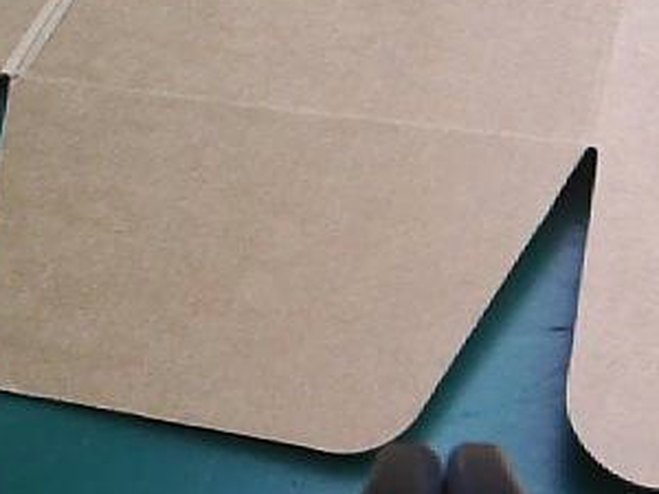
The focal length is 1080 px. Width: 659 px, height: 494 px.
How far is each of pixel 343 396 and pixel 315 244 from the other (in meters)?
0.047

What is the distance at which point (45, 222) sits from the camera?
31.2 cm

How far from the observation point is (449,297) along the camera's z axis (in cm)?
28.2

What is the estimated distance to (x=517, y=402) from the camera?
0.868 feet

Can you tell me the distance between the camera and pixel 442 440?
0.262 meters

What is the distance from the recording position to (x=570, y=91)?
319 mm

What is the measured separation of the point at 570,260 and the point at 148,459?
11.9 cm

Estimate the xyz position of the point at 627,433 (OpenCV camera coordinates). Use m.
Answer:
(0.071, 0.045, 0.254)

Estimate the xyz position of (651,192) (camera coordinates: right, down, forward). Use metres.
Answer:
(0.089, -0.015, 0.294)

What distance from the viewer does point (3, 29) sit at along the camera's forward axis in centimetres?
35.7

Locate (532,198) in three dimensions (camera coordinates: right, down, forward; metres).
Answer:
(0.056, -0.013, 0.297)

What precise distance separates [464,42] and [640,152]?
0.068m

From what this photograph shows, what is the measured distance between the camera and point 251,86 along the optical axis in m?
0.334

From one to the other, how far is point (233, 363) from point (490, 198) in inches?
3.31

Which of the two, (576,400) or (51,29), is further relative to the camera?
(51,29)

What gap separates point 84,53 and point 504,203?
143 millimetres

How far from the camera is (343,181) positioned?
30.8 cm

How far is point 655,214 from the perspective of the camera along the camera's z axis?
29.0 cm

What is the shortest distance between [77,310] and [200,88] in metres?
0.082
